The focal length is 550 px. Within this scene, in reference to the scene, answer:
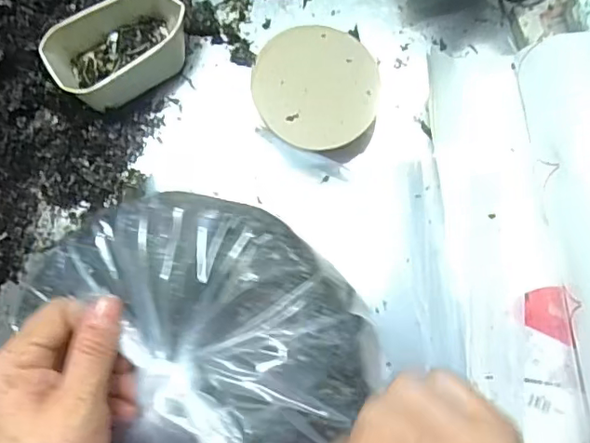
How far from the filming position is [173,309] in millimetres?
299

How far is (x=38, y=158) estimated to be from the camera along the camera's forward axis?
0.746 metres

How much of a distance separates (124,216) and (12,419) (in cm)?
11.5

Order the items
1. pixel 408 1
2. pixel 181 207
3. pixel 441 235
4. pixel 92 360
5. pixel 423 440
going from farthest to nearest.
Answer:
pixel 408 1, pixel 441 235, pixel 181 207, pixel 92 360, pixel 423 440

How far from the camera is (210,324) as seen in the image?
0.971ft

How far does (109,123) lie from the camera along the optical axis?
0.747m

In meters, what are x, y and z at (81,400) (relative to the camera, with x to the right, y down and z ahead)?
(-0.101, 0.085, 0.261)

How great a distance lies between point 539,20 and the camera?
2.318 feet

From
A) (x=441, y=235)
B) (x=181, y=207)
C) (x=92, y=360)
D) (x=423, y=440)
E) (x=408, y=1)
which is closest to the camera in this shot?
(x=423, y=440)

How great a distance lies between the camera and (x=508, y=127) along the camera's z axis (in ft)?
2.298

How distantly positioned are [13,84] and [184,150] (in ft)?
0.786

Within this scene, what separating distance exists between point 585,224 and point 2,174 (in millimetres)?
734

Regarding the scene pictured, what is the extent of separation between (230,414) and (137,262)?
0.097 m

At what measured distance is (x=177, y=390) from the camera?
0.287m

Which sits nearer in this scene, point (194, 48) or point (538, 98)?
point (538, 98)

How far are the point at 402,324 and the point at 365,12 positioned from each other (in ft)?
1.359

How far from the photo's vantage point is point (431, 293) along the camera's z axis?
659 mm

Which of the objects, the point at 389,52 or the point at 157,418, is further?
the point at 389,52

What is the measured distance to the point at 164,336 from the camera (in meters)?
0.299

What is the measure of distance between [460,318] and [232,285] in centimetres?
41.2

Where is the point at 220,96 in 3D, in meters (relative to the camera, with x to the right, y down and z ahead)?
(-0.102, -0.171, 0.756)

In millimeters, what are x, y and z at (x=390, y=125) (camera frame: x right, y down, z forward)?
(126, -127, 729)
